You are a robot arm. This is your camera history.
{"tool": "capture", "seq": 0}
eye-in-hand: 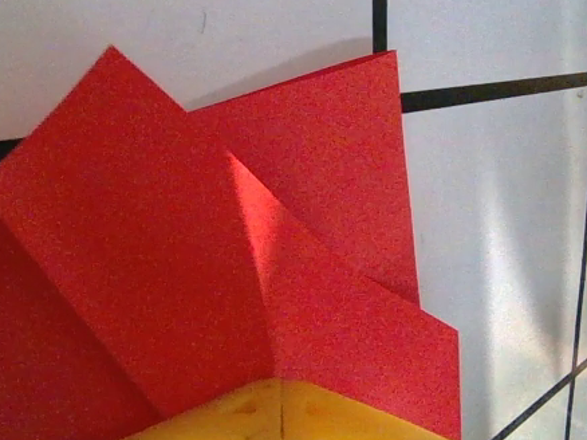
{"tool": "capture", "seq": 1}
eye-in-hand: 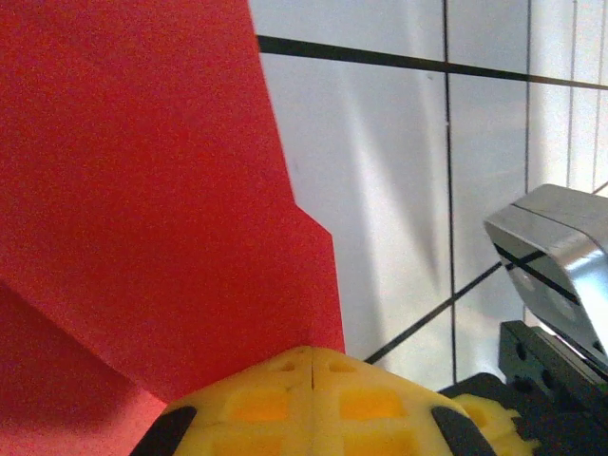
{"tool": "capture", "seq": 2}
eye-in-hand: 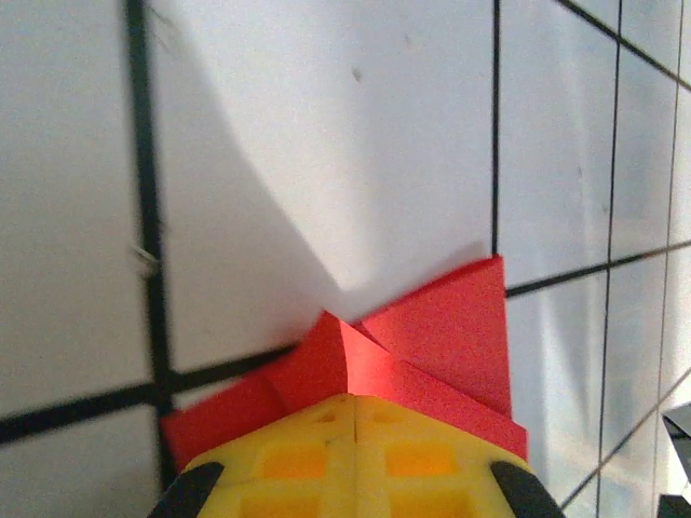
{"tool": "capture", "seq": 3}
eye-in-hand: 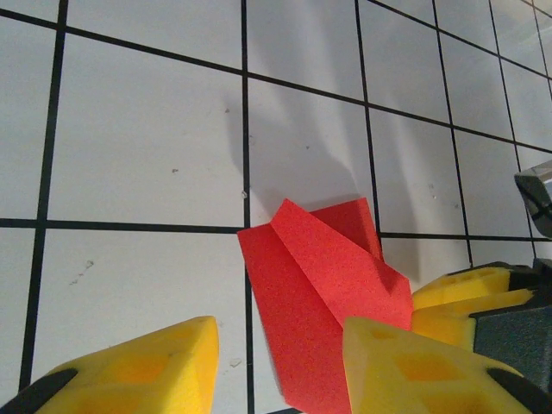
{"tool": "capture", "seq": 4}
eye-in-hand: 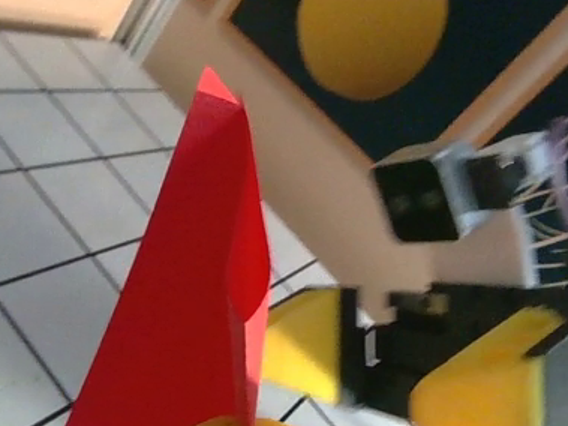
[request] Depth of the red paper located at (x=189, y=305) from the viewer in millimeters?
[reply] Approximately 130 mm
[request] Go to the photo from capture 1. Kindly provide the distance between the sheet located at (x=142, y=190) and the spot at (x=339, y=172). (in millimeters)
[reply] Approximately 59 mm
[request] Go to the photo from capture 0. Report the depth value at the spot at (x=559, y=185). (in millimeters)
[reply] Approximately 156 mm
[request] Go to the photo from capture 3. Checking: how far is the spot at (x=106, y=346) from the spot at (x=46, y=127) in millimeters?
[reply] Approximately 106 mm
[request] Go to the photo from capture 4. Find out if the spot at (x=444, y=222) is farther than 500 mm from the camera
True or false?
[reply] False
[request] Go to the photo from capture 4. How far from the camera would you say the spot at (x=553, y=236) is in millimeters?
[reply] Approximately 665 mm
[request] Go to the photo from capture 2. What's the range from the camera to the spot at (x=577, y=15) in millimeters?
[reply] Approximately 157 mm
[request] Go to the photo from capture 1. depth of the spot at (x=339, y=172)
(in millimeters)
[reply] Approximately 112 mm
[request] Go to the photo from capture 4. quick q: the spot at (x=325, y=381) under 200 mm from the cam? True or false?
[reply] False
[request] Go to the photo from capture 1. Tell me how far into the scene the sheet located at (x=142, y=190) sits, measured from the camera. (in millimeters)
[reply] Approximately 70 mm
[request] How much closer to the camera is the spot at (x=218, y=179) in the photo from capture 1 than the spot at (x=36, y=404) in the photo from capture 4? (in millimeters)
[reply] 269 mm
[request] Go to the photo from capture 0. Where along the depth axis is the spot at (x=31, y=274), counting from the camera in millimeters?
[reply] Approximately 64 mm
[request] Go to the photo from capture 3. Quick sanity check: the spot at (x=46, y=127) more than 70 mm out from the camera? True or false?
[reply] True
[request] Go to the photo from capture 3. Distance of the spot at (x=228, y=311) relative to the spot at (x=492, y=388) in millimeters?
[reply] Approximately 141 mm
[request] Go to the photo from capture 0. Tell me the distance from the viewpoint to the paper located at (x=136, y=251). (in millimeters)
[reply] Approximately 71 mm
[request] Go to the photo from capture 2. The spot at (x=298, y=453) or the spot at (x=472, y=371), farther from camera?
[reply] The spot at (x=472, y=371)
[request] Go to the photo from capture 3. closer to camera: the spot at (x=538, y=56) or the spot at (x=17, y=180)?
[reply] The spot at (x=17, y=180)
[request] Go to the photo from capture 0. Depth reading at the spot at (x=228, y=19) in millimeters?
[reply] Approximately 76 mm
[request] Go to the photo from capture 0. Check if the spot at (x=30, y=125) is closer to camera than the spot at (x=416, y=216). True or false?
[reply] True
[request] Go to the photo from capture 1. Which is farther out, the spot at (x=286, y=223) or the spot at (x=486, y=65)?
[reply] The spot at (x=486, y=65)
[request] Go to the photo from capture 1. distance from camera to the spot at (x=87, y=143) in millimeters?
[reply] Approximately 64 mm
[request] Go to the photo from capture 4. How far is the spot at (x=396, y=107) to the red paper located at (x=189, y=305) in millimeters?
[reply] Approximately 623 mm
